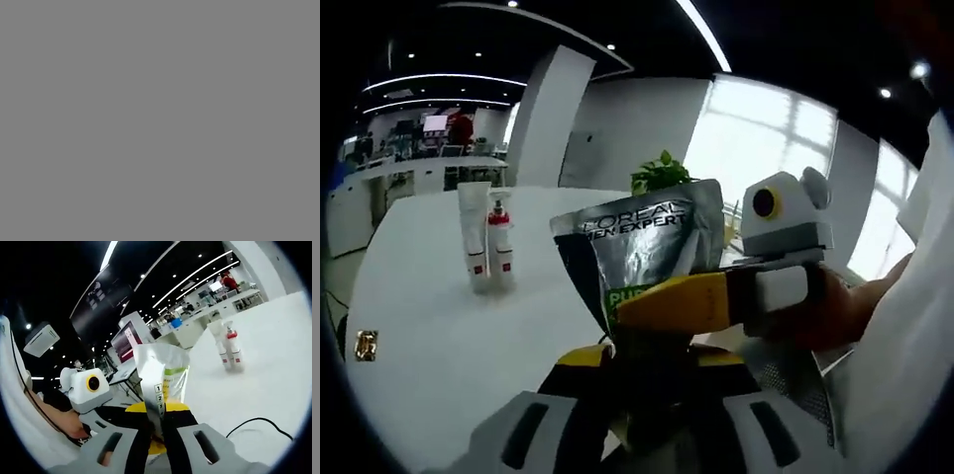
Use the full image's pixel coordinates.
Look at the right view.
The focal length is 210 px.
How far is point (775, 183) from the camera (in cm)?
13.4
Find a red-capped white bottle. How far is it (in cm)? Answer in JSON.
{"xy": [500, 242], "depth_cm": 27.8}
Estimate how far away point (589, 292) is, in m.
0.116
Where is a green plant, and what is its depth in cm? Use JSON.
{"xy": [662, 176], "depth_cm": 107.2}
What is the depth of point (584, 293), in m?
0.118
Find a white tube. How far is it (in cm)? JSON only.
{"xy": [473, 237], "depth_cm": 24.2}
